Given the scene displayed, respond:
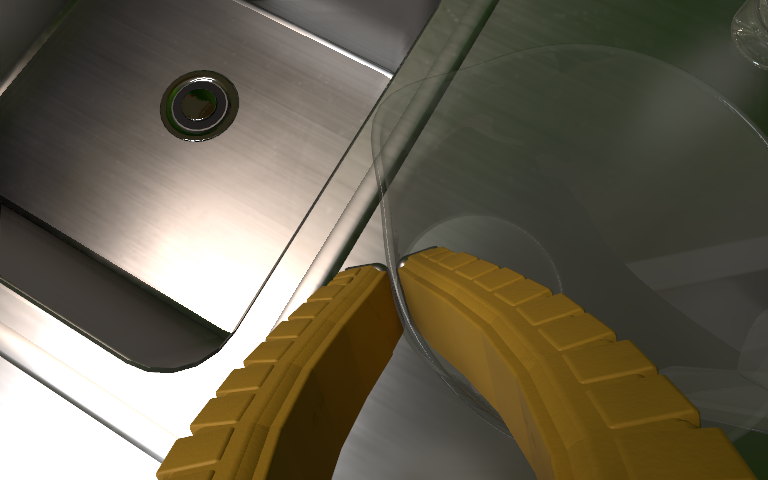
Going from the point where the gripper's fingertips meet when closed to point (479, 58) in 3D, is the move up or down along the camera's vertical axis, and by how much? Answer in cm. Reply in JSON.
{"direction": "up", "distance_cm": 15.4}

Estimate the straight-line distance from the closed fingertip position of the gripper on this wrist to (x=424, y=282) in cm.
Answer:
3.0

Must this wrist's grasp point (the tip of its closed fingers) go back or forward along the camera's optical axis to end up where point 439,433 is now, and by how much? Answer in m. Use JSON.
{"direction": "forward", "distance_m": 0.104}

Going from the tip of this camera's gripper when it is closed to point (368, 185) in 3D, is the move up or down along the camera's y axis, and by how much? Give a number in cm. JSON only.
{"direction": "up", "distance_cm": 5.7}

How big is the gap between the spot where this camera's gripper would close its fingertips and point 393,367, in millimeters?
128

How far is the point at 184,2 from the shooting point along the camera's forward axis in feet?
1.794

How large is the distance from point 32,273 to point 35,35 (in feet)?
1.193

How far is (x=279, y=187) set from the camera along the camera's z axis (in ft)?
1.605

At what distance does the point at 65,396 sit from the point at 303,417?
0.257 meters

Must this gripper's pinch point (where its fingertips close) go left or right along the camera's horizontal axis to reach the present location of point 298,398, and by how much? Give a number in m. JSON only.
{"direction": "left", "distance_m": 0.025}

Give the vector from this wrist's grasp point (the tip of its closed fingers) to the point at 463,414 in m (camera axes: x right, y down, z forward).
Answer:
(0.042, 0.087, 0.106)

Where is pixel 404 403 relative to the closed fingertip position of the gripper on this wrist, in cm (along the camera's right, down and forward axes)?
(0.6, 8.1, 10.8)

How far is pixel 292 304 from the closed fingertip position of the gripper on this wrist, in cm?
13.8

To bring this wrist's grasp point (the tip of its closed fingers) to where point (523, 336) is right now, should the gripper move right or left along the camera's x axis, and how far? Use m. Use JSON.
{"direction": "right", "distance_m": 0.023}

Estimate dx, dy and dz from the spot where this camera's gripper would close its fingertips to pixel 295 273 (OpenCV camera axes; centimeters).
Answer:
(-6.4, 0.2, 12.5)

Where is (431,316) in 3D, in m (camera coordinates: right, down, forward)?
(0.015, 0.024, 0.139)

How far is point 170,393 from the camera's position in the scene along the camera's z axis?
27.6 centimetres

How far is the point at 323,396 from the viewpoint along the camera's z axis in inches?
4.42

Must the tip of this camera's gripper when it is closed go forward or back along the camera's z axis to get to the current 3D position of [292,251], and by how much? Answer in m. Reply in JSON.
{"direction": "forward", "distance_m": 0.129}

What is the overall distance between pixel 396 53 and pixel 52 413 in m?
0.432
